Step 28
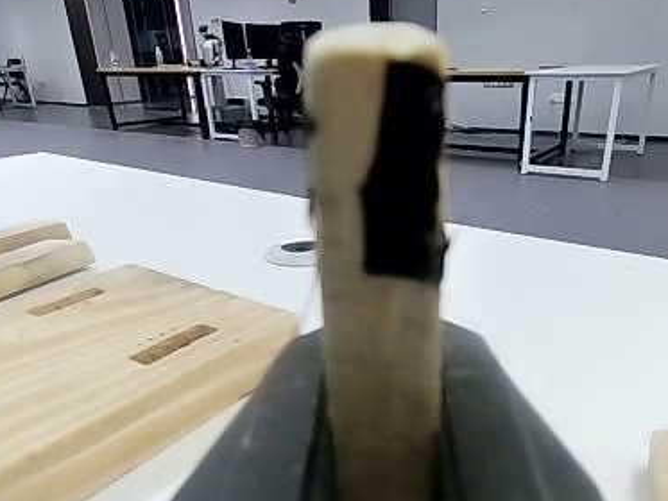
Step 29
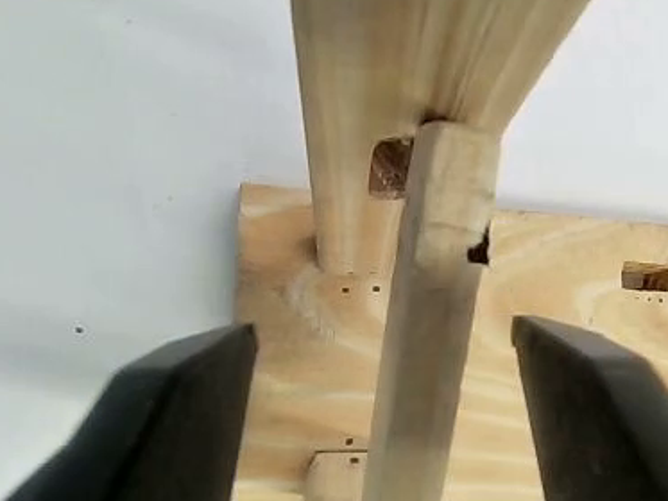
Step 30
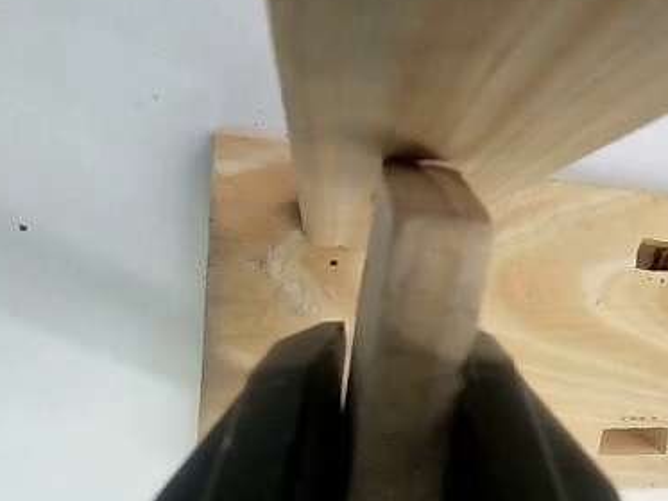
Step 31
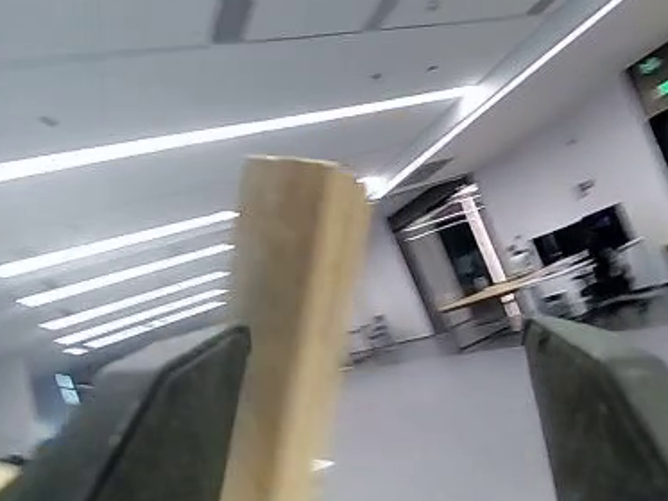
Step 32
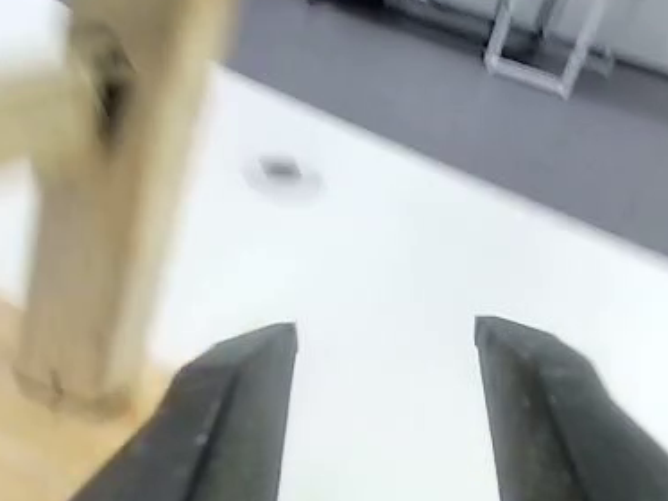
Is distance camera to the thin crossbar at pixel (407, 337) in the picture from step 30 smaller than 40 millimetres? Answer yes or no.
no
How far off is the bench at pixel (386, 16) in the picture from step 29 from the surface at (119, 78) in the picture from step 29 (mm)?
~166 millimetres
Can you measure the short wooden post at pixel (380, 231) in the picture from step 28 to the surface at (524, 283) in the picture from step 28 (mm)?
My estimate is 337 millimetres.
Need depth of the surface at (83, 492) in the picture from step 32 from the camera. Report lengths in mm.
64 millimetres from the camera.
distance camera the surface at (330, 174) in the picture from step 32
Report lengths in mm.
I'd say 392 millimetres.
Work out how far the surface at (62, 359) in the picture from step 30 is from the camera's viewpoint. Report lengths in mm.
184 millimetres.
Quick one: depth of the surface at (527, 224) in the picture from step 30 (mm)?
Close to 168 millimetres.
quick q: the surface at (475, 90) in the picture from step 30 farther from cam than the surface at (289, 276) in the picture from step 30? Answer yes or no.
no
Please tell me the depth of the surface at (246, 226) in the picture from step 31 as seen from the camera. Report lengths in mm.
About 131 millimetres from the camera.
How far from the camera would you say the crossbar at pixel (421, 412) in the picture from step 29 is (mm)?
Around 90 millimetres.
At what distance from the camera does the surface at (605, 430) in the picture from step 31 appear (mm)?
Maybe 65 millimetres.
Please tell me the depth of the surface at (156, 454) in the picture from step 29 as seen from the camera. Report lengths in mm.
That's 67 millimetres.
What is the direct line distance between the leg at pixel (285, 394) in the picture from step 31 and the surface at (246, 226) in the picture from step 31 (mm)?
About 40 millimetres apart.
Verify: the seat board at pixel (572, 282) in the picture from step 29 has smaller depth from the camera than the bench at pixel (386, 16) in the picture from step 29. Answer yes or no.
no
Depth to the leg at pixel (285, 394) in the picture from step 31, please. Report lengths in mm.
Depth: 125 millimetres.
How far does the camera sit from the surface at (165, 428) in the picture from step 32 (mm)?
68 millimetres or so.
